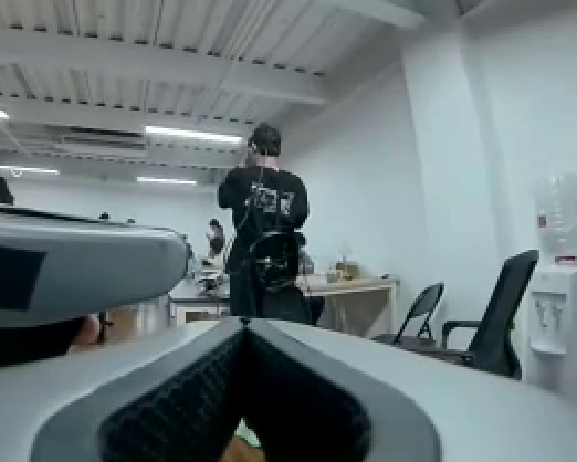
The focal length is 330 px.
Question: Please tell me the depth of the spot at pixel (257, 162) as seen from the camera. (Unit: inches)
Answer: approximately 68.1 in

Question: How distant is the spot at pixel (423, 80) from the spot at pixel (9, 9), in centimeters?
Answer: approximately 362.9 cm

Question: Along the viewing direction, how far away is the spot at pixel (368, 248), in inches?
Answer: approximately 120.9 in

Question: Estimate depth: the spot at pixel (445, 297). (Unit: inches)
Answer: approximately 85.5 in

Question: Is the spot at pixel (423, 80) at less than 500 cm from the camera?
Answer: yes

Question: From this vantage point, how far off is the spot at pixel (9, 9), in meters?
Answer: approximately 1.978 m

